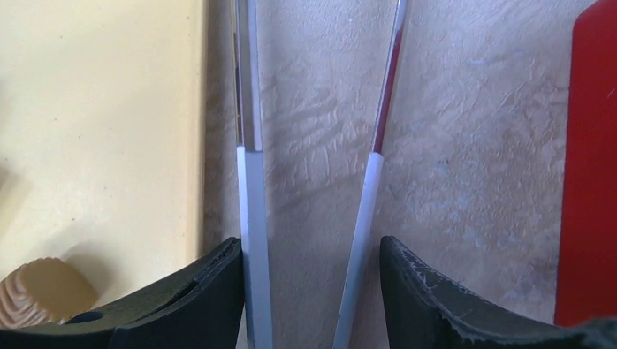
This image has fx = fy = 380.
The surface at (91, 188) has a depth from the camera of 15.7 cm.
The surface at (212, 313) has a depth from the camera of 10.2 cm.
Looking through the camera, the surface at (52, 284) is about 13.6 cm away.
